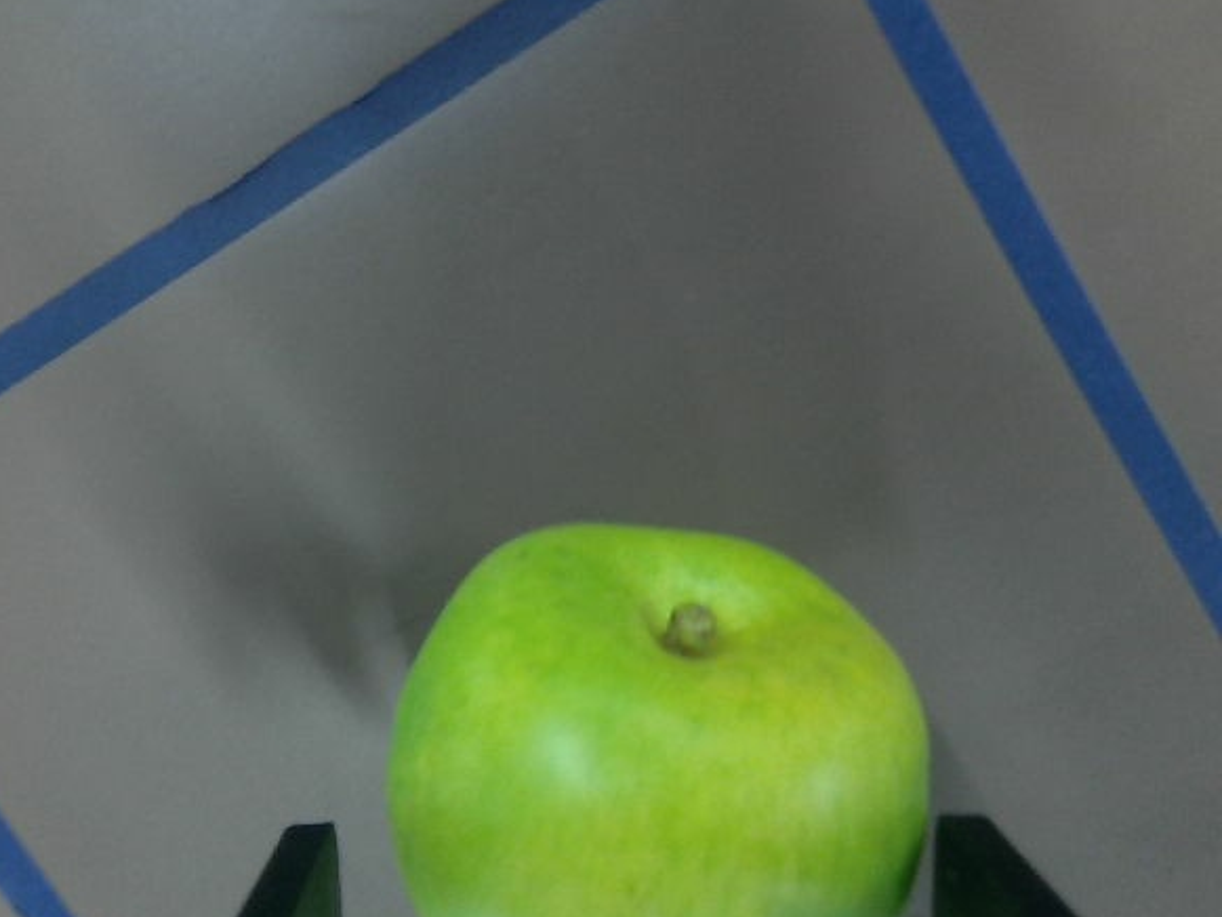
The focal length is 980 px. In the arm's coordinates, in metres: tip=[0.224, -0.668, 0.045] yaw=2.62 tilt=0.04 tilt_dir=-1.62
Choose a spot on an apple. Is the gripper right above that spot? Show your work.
Apple: pixel (659, 781)
Going straight down, the gripper lands at: (630, 841)
Gap right in the picture ~ 0.004 m
Gap up in the picture ~ 0.017 m
Picture right, in the arm's axes = (cos(yaw), sin(yaw)) = (cos(2.62), sin(2.62)) = (-0.867, 0.498)
Picture up, in the arm's axes = (-sin(yaw), cos(yaw)) = (-0.498, -0.867)
Move = gap right * picture right + gap up * picture up = 0.004 * (-0.867, 0.498) + 0.017 * (-0.498, -0.867) = (-0.012, -0.013) m
New position = tip + move = (0.224, -0.668) + (-0.012, -0.013) = (0.212, -0.681) m
Distance to move = sqrt((-0.012)**2 + (-0.013)**2) = 0.018 m
Lined up (within 0.02 m)? 0.018 < 0.02, so yes
